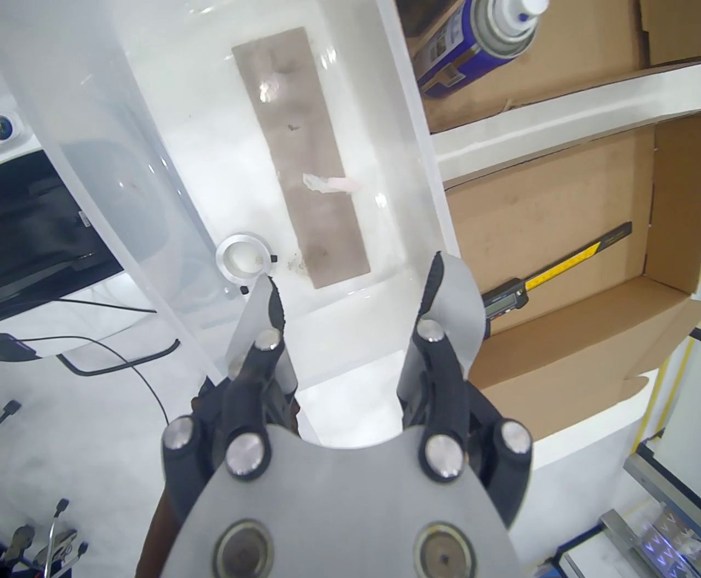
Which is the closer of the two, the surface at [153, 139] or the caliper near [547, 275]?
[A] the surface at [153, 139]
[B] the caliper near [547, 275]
[A] the surface at [153, 139]
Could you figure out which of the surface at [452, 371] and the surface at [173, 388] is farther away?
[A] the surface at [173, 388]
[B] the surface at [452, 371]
[A] the surface at [173, 388]
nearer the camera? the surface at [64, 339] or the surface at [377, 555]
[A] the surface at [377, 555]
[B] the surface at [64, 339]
[A] the surface at [377, 555]
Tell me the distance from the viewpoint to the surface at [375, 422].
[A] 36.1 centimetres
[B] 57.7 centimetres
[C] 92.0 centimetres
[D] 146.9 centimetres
[A] 36.1 centimetres
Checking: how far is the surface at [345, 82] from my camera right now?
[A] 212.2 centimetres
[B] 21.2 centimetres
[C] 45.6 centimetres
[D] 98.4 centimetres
[B] 21.2 centimetres
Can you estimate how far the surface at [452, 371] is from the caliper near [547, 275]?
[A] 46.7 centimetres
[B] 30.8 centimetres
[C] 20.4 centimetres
[B] 30.8 centimetres
